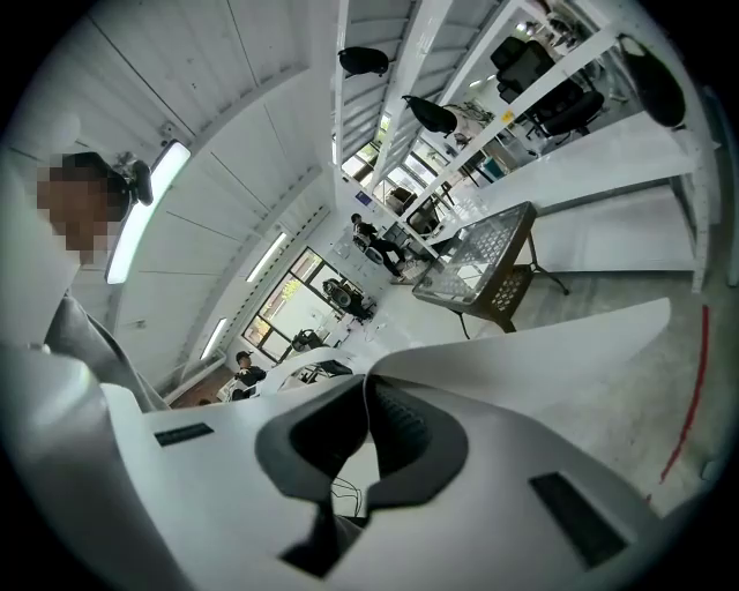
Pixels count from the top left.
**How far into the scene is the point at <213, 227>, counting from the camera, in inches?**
It's about 65.3 in away.

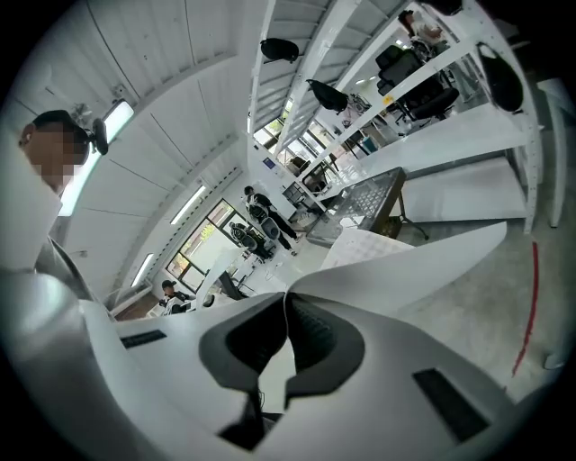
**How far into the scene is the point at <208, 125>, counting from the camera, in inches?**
It's about 68.3 in away.

